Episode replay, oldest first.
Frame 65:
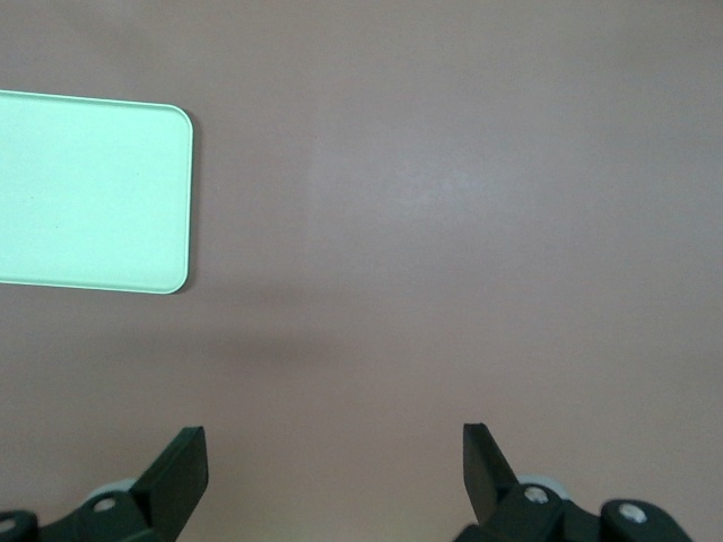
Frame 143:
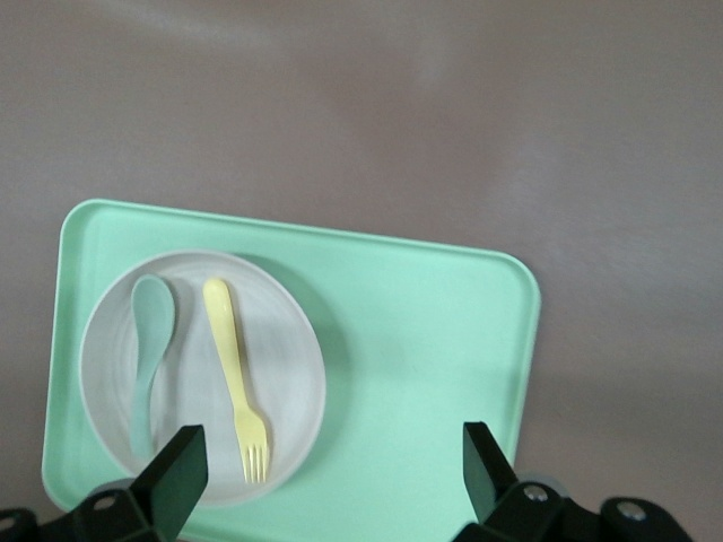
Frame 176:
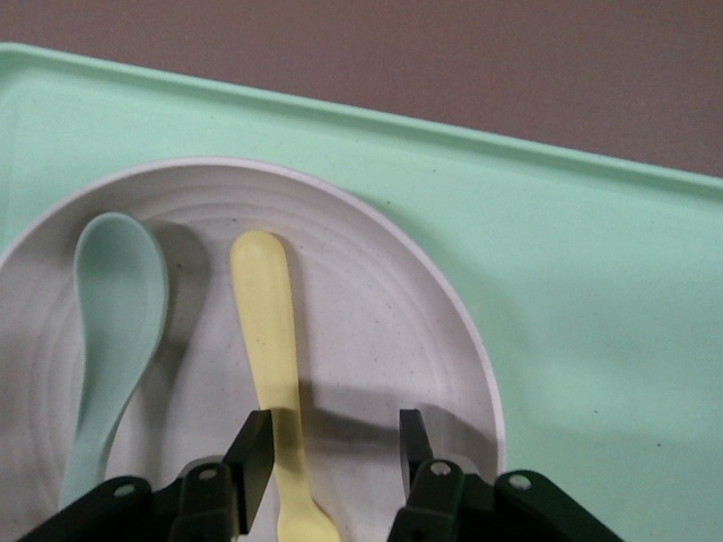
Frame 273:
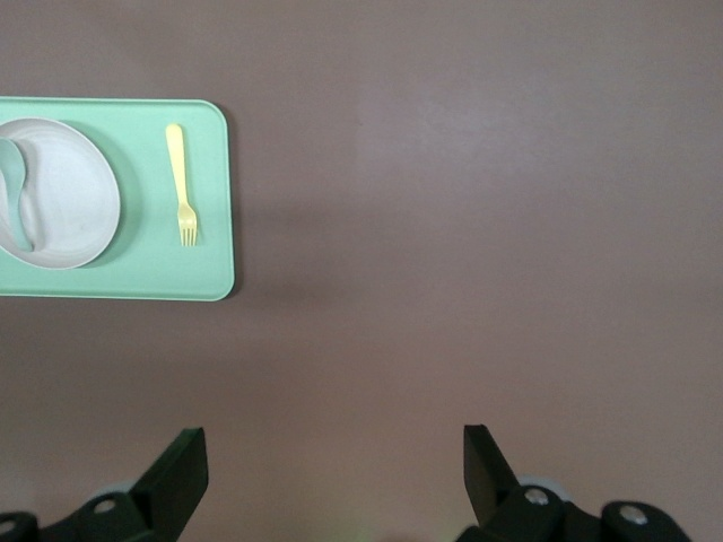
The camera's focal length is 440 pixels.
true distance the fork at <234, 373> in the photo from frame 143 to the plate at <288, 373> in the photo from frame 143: 43 mm
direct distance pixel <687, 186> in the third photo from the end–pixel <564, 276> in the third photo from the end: 103 mm
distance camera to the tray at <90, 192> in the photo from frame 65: 615 mm
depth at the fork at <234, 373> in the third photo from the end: 344 mm
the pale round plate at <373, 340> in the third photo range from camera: 166 mm
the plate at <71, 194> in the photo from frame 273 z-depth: 584 mm
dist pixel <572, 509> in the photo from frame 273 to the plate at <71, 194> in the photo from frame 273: 674 mm
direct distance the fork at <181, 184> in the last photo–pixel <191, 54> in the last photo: 162 mm
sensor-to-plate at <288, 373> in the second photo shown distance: 342 mm
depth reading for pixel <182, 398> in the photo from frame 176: 175 mm
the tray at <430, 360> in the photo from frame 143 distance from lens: 330 mm
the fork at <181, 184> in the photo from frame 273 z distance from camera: 578 mm
